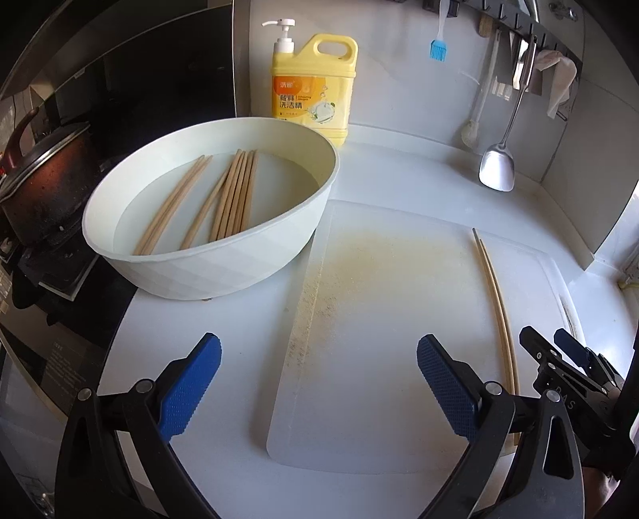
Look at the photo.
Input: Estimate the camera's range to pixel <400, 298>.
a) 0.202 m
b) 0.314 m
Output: a)
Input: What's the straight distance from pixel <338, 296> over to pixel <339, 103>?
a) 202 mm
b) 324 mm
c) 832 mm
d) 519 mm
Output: b)
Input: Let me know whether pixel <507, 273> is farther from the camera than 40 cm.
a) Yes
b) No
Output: b)
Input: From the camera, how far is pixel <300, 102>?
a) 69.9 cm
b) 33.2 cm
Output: b)
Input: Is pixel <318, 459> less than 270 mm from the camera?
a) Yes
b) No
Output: a)
